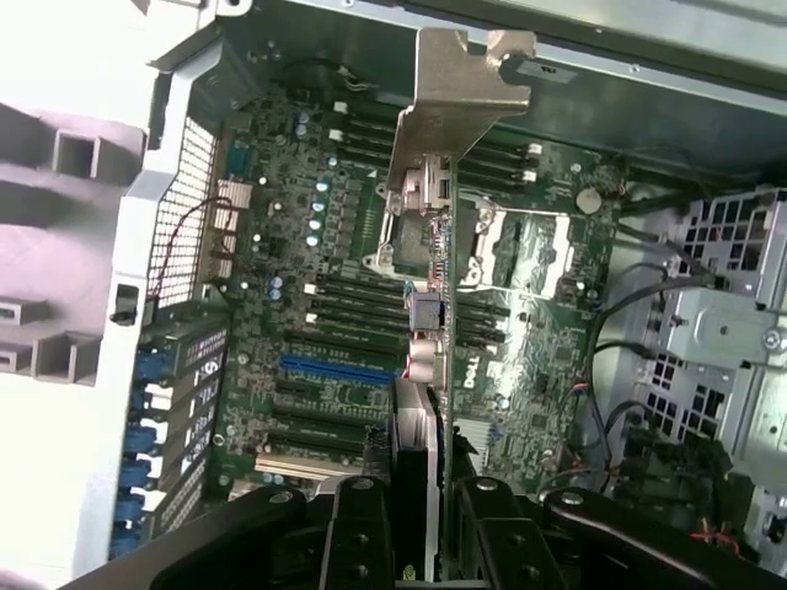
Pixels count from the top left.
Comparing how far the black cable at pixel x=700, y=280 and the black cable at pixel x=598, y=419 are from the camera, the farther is the black cable at pixel x=598, y=419.
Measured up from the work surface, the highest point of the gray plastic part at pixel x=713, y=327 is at 0.07 m.
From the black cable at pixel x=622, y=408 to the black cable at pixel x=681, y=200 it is 0.18 m.
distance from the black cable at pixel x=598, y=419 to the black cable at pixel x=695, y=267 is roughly 0.14 m
